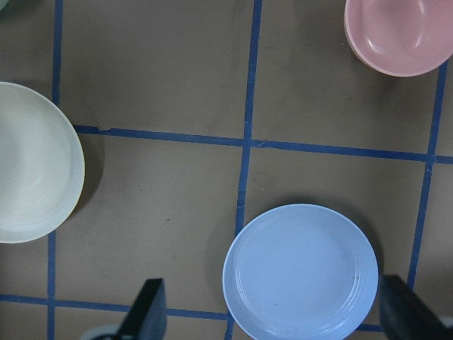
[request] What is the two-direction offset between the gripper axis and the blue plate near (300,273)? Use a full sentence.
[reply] It's 63mm to the right and 131mm down in the gripper's frame.
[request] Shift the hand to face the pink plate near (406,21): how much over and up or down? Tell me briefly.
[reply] The offset is 184mm to the right and 192mm up.
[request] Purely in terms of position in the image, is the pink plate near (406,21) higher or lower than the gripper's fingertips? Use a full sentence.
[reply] The pink plate near (406,21) is higher in the image.
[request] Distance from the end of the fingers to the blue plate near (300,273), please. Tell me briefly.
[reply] That's about 334mm.
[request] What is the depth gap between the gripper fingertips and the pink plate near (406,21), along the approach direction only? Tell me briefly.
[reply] 291mm more.
